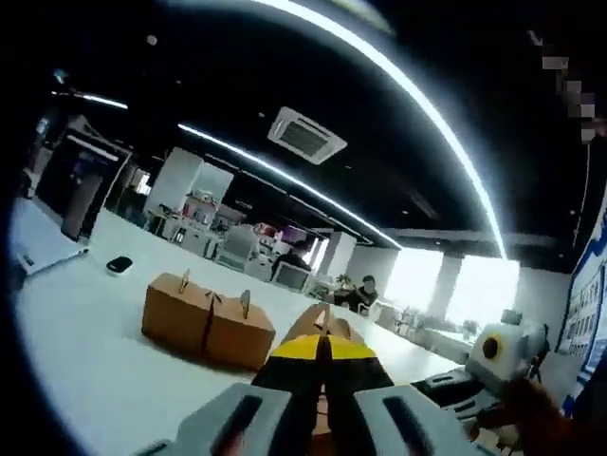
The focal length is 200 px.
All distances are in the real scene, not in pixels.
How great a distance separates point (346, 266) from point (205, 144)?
5.12 metres

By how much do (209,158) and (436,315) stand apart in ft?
21.75

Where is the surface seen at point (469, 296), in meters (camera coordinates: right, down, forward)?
(3.273, 1.137, 3.336)

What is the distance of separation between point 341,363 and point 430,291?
4.94 meters

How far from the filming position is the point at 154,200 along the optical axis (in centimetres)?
349.5

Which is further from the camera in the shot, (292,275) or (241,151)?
(241,151)

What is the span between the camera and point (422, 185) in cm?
269.2

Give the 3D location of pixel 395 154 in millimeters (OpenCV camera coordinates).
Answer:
(1016, -1178, 2294)

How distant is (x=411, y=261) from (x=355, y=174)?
295.9cm

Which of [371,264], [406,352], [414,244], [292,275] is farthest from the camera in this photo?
[371,264]

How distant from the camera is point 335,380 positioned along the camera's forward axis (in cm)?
6.3

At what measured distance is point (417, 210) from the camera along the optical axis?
3.45 m

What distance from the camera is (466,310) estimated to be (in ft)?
10.70

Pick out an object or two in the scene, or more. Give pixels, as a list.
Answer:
- table (85, 360)

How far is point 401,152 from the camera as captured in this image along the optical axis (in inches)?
87.20

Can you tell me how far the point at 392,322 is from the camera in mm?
4135

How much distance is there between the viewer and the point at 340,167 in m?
3.11

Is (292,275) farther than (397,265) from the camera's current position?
No
